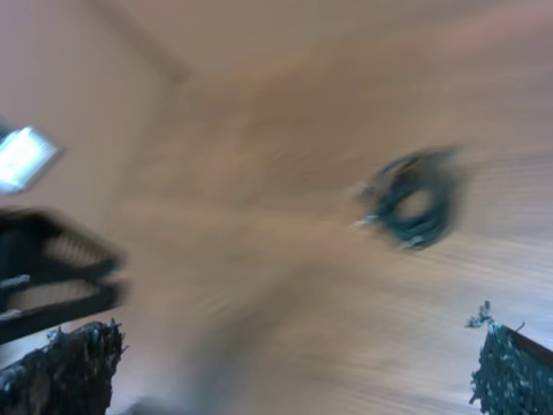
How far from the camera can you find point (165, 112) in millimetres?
1069

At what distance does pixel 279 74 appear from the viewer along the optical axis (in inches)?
31.65

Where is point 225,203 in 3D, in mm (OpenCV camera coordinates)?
(-97, -8, 728)

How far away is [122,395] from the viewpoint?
26.58 inches

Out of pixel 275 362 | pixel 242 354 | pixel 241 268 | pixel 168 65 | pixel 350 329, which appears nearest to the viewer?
pixel 350 329

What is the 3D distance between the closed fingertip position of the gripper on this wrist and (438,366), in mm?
361

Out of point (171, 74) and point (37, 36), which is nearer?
point (37, 36)

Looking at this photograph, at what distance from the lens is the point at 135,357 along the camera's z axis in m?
0.698

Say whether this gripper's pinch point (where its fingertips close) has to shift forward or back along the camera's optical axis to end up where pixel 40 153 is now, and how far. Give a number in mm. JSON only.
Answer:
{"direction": "forward", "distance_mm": 173}

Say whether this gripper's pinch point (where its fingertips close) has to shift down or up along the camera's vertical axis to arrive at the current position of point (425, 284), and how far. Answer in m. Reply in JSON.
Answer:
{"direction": "down", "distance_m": 0.056}

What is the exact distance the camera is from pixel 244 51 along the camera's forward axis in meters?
0.876

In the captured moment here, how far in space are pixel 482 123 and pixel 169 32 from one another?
30.31 inches

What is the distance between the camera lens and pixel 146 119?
3.537ft

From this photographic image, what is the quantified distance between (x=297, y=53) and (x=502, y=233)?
575 millimetres

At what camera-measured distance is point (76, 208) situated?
3.173 feet

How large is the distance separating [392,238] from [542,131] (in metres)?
0.216

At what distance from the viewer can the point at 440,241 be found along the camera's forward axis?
1.440 feet

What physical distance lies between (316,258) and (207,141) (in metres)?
0.448

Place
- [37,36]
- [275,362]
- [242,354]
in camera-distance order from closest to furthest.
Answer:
[275,362] < [242,354] < [37,36]

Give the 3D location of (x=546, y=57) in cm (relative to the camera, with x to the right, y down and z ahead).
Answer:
(34.7, -19.3, 45.0)

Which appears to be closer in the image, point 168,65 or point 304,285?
point 304,285

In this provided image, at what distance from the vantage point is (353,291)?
0.484m

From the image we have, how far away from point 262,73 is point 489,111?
52.2 centimetres

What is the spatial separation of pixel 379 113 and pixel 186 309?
467mm

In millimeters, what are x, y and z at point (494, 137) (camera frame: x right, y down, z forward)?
(274, -88, 448)

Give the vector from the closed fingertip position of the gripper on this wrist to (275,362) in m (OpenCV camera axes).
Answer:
(-0.007, 0.177, 0.417)
